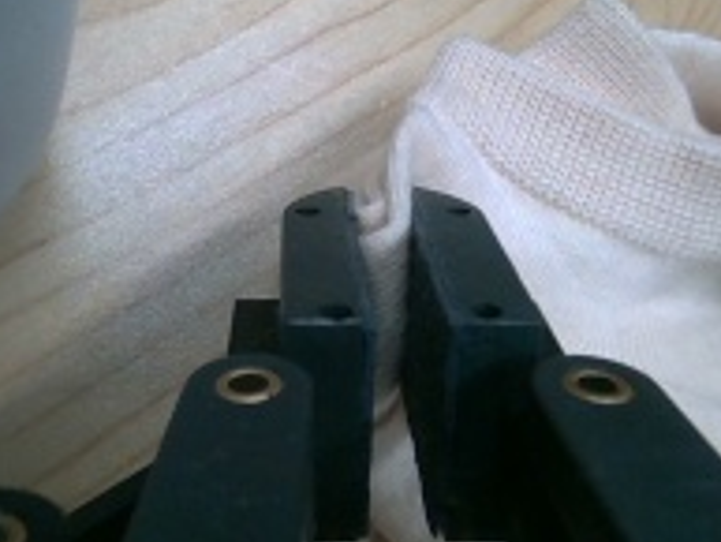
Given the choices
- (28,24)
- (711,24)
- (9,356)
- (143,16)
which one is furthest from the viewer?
(711,24)

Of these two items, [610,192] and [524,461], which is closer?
[524,461]

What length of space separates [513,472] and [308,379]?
0.83 inches

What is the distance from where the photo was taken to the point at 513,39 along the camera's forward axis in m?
0.152

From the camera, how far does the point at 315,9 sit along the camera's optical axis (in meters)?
0.138

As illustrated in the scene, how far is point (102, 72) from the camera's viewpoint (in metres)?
0.119

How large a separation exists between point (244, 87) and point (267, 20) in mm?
15

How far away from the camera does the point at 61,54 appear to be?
84mm

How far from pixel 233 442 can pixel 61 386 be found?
47 mm

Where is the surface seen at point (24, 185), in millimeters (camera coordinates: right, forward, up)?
(-46, 108, 12)

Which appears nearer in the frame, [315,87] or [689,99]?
[689,99]

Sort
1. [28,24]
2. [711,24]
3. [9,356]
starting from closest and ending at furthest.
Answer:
[28,24]
[9,356]
[711,24]

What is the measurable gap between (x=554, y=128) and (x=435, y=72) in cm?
1.6

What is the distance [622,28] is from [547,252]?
0.099ft

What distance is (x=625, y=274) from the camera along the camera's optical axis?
10.6 cm

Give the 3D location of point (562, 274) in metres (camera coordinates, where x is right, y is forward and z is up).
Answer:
(0.025, 0.103, 0.000)

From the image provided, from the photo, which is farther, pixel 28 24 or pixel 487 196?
pixel 487 196

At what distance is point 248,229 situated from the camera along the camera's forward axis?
0.387 feet

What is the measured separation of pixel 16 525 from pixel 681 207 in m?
0.083

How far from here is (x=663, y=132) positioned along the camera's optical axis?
0.102 m

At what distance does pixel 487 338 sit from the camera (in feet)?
0.247

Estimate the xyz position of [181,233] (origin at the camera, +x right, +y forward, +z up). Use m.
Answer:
(-0.026, 0.114, 0.005)

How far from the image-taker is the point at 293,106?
0.129 metres
